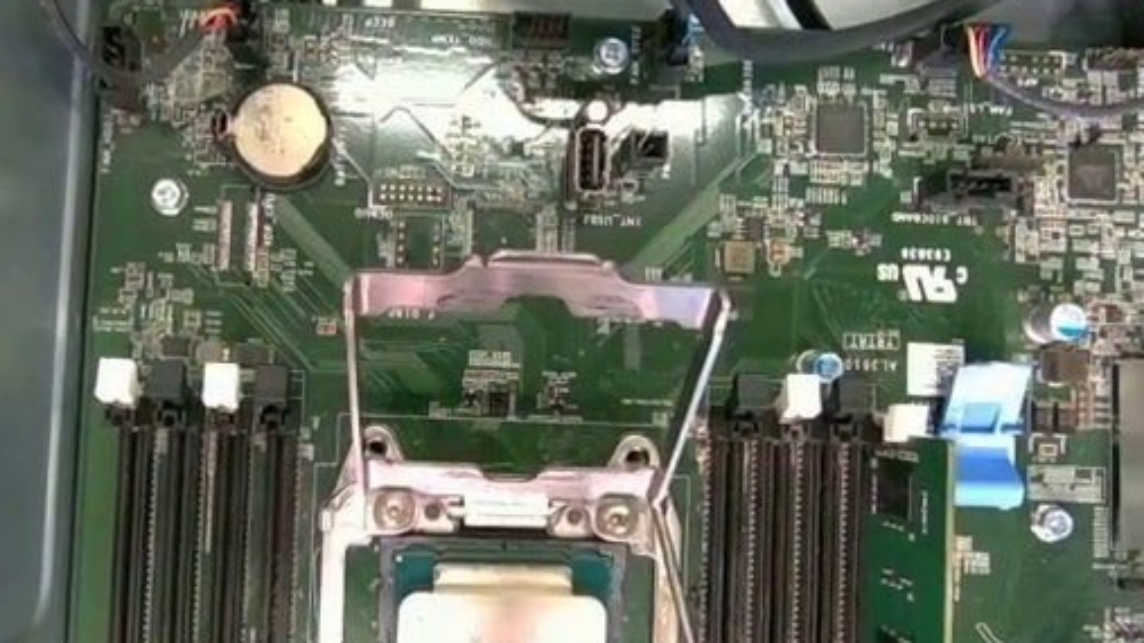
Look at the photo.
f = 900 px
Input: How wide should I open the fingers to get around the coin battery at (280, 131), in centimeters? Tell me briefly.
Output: 2 cm, roughly.
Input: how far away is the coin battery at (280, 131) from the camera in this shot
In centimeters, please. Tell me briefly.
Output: Approximately 19 cm.
